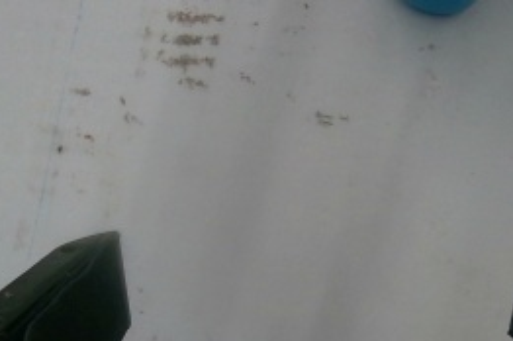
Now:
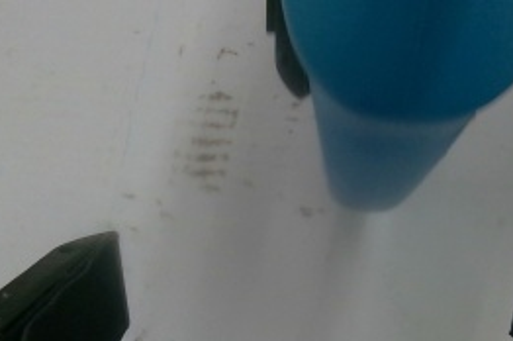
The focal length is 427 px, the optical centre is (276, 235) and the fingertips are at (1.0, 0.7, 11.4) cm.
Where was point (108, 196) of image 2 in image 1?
[54, 91]
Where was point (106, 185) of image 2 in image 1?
[51, 74]
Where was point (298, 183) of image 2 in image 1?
[315, 79]
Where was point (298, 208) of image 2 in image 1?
[313, 113]
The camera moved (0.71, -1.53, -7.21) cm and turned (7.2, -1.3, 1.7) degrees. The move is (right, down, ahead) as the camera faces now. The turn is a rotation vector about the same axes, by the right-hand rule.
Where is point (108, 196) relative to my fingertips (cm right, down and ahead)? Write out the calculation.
In image 1: (54, 91)
Lens distortion: small
Corrected for the turn = (54, 91) rotated by (-7.2, 1.3, -1.7) degrees = (70, 156)
Parallax in y = 156 − 196 = -40 px
Pixels from centre = 156 − 235 = -79 px
Depth = (focal length × move down − pixels from centre × move ahead) ÷ parallax = (427 × (-1.53) − (-79) × (-7.21)) ÷ (-40) = (-653.31 − 569.59) ÷ (-40) = -1222.9 ÷ (-40) = 30.6 cm
Right of the camera = (x − centre x) × depth ÷ focal length = (108 − 276) × 30.6 ÷ 427 = -12.0 cm
Down from the camera = (y − centre y) × depth ÷ focal length = (196 − 235) × 30.6 ÷ 427 = -2.8 cm
Offset = (right, down, depth) − fingertips = (-12.0, -2.8, 30.6) − (1.0, 0.7, 11.4) = (-13.0, -3.5, 19.2) cm
Between the fingers? no
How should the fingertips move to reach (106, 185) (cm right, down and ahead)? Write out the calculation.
In image 1: (51, 74)
Lens distortion: small
Corrected for the turn = (51, 74) rotated by (-7.2, 1.3, -1.7) degrees = (68, 140)
Parallax in y = 140 − 185 = -45 px
Pixels from centre = 140 − 235 = -95 px
Depth = (focal length × move down − pixels from centre × move ahead) ÷ parallax = (427 × (-1.53) − (-95) × (-7.21)) ÷ (-45) = (-653.31 − 684.95) ÷ (-45) = -1338.26 ÷ (-45) = 29.7 cm
Right of the camera = (x − centre x) × depth ÷ focal length = (106 − 276) × 29.7 ÷ 427 = -11.8 cm
Down from the camera = (y − centre y) × depth ÷ focal length = (185 − 235) × 29.7 ÷ 427 = -3.5 cm
Offset = (right, down, depth) − fingertips = (-11.8, -3.5, 29.7) − (1.0, 0.7, 11.4) = (-12.8, -4.2, 18.3) cm
Between the fingers? no
